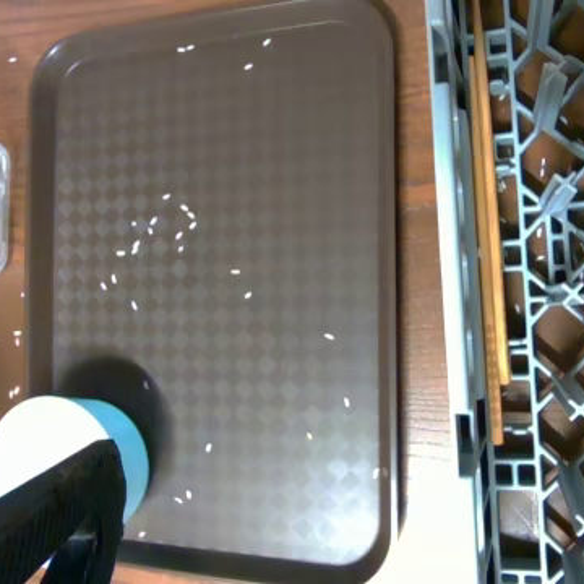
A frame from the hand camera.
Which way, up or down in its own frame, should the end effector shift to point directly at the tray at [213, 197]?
down
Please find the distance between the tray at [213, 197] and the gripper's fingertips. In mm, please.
333 millimetres
